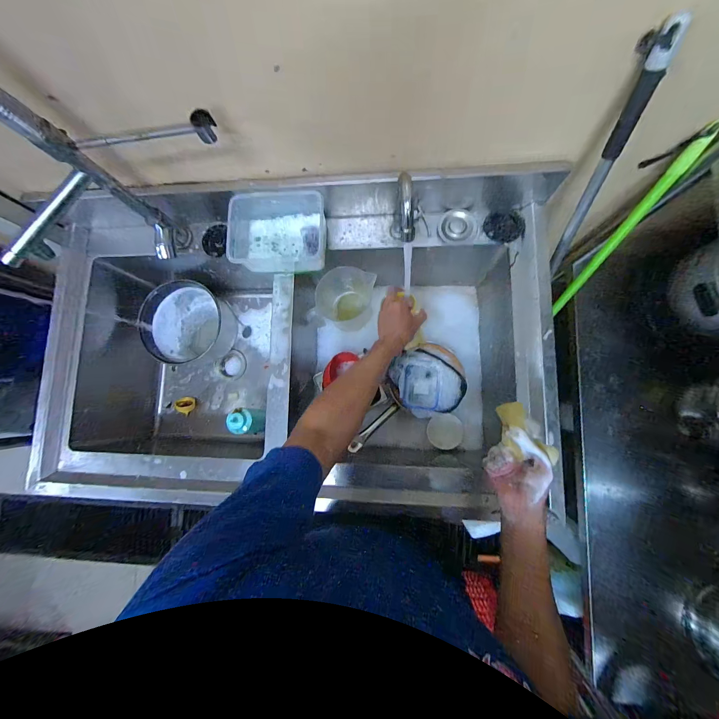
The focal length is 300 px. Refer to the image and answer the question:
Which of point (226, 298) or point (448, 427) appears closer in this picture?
point (448, 427)

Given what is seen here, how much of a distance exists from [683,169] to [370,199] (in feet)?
1.902

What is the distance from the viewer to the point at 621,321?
2.672 ft

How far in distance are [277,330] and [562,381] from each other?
0.844 m

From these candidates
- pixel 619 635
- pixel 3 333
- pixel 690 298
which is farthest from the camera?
pixel 3 333

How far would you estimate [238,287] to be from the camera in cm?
101.0

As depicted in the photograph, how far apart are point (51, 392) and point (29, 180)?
604 millimetres

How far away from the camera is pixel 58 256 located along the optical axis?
2.674 feet

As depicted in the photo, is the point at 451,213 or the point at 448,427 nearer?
the point at 451,213

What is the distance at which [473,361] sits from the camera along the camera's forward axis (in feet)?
2.979

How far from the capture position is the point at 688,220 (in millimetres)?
682

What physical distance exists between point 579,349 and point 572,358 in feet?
0.106

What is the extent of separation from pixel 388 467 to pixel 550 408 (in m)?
0.356

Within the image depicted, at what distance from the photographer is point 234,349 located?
1.048 m

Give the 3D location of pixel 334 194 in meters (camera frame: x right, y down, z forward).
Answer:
(-0.059, -0.385, 0.708)

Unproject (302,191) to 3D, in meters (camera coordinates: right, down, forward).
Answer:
(-0.127, -0.373, 0.672)

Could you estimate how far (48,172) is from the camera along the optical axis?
89.5 centimetres

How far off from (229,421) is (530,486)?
0.665 metres

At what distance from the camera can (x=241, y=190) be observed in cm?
66.8

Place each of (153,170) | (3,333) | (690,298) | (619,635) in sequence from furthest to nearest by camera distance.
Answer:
(3,333) → (619,635) → (690,298) → (153,170)

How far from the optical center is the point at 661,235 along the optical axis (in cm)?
72.2

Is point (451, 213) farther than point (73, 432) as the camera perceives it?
No

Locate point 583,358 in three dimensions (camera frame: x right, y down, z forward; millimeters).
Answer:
(644, -2, 870)
